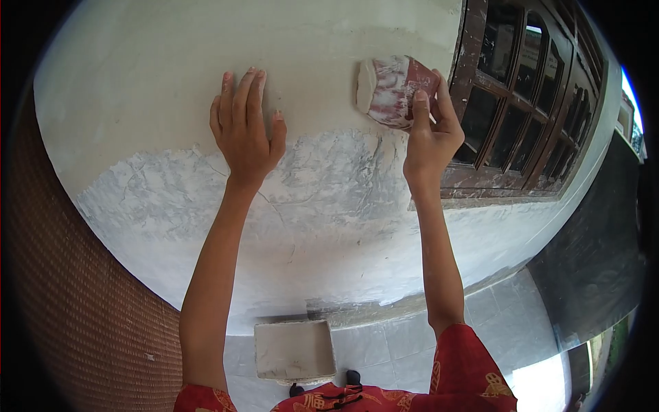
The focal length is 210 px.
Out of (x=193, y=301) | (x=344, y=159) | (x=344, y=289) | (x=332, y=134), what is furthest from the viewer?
(x=344, y=289)

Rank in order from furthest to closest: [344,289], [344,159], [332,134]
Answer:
1. [344,289]
2. [344,159]
3. [332,134]

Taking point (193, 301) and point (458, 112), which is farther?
point (458, 112)

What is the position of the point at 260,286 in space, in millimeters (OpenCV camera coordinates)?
(-224, 245, 632)

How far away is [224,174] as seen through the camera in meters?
0.312

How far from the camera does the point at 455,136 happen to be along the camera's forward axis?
196 mm

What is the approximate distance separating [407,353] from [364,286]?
0.926 m

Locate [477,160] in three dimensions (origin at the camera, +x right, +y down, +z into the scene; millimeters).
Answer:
(365, -126, 415)

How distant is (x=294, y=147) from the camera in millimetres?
302

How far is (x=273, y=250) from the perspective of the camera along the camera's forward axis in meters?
0.486

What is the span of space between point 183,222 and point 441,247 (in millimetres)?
481

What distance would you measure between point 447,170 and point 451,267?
0.847ft

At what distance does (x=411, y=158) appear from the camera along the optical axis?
226 mm

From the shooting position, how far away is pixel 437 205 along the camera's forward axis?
235 millimetres

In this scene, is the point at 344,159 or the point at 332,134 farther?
the point at 344,159

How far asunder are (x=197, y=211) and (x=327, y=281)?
0.453 m

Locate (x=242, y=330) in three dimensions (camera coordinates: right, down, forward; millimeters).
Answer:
(-554, 761, 1112)

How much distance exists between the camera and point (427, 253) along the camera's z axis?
0.275m

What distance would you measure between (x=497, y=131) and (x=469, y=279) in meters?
1.064

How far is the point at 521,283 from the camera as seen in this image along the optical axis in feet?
4.768

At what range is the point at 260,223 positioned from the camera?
0.414 m

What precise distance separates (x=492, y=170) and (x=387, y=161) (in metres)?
0.368
